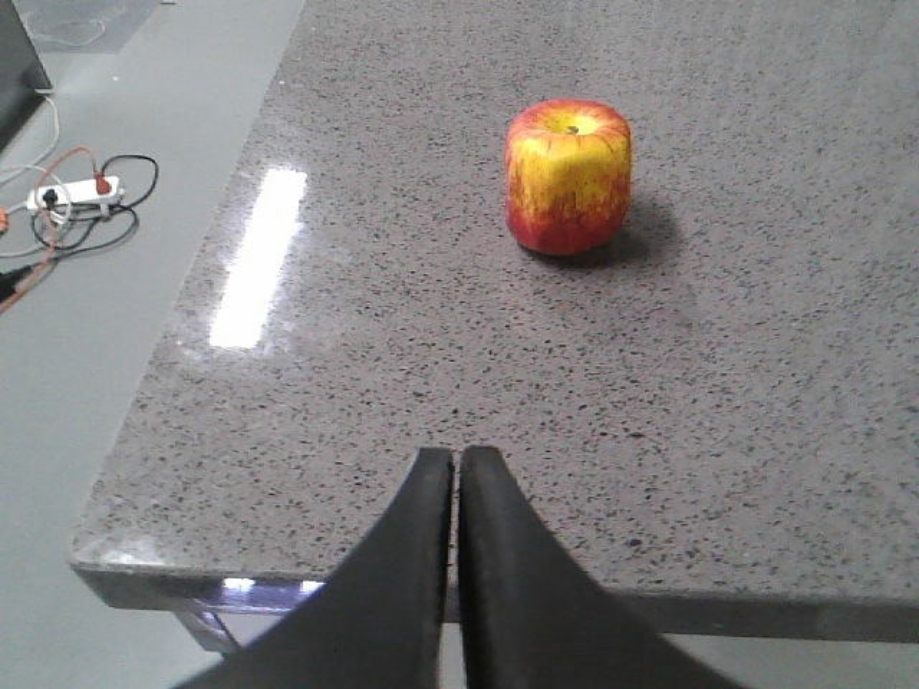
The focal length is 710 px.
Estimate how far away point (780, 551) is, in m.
0.26
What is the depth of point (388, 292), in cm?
35.7
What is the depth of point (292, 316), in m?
0.35
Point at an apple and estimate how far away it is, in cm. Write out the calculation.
Pixel: (569, 147)
Edge pixels: (567, 99), (567, 254)
Apparent span = 254 − 99 = 155 px
Actual span ≈ 7.8 cm
Depth = focal length × actual span / apparent span = 710 × 7.8 / 155 = 35.7 cm
